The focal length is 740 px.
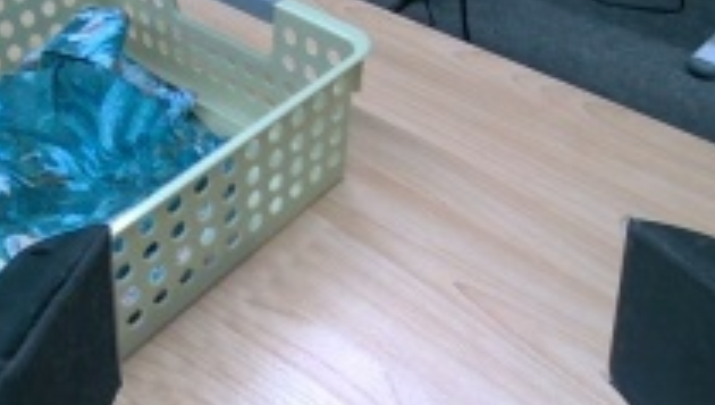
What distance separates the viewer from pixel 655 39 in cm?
175.8

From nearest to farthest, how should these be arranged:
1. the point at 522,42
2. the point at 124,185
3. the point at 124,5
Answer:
the point at 124,185, the point at 124,5, the point at 522,42

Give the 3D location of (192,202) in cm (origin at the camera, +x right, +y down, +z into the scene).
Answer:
(-6.8, 0.0, 30.1)

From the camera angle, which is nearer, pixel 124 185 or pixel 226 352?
pixel 226 352

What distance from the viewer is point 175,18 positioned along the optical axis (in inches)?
17.11

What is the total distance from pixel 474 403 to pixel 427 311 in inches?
1.98

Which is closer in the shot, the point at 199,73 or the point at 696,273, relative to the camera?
the point at 696,273

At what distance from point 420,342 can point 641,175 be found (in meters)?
0.17

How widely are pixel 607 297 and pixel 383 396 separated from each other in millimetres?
121

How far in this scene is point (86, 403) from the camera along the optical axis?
84mm

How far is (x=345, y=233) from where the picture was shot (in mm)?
380

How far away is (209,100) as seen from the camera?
450 mm

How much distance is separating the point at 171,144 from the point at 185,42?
0.365 feet

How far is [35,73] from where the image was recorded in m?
0.40

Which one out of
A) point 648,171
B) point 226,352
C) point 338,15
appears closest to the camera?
point 226,352

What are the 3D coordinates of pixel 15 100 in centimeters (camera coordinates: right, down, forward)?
(-19.0, -5.7, 39.7)

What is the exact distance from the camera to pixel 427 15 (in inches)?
71.60

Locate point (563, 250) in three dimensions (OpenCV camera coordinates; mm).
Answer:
(102, 24, 379)

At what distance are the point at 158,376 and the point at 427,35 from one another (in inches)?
12.07

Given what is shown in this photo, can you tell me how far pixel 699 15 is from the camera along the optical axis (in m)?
1.83

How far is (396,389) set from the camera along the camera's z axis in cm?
31.7

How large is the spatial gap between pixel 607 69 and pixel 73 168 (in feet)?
4.90
